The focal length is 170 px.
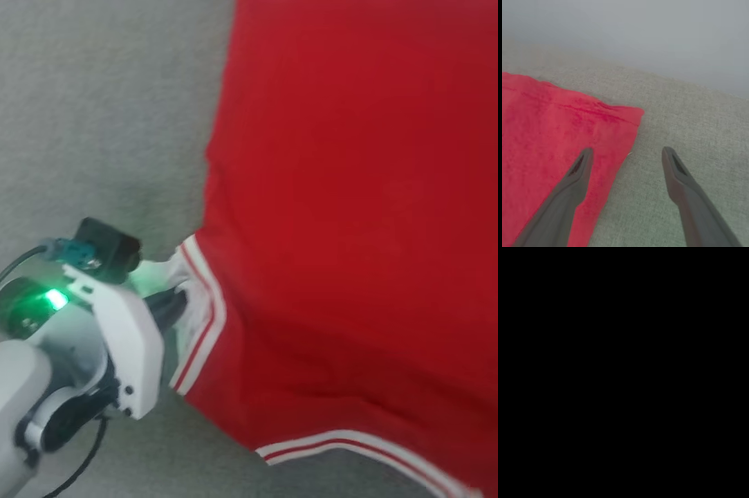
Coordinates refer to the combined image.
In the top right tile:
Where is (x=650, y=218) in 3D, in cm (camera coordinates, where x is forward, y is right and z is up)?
(14.8, 2.2, -8.3)

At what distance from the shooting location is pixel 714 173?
0.166m

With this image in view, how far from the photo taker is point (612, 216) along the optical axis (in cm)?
14.8

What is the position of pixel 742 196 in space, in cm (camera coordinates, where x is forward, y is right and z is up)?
(15.9, 11.0, -6.9)

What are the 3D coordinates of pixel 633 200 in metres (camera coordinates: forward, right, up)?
(0.153, 0.008, -0.069)

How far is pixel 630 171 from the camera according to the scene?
6.41 inches

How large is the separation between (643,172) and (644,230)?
1.88 inches

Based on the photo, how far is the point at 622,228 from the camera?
14.5 cm

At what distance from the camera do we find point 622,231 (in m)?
0.144

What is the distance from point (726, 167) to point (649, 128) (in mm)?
86

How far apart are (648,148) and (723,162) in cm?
7.6

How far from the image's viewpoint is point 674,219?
149 mm

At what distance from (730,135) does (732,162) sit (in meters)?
0.028

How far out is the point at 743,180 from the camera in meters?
0.164

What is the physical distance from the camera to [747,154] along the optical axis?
17.5 cm

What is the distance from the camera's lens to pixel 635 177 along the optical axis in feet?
0.528

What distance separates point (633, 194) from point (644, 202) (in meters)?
0.012
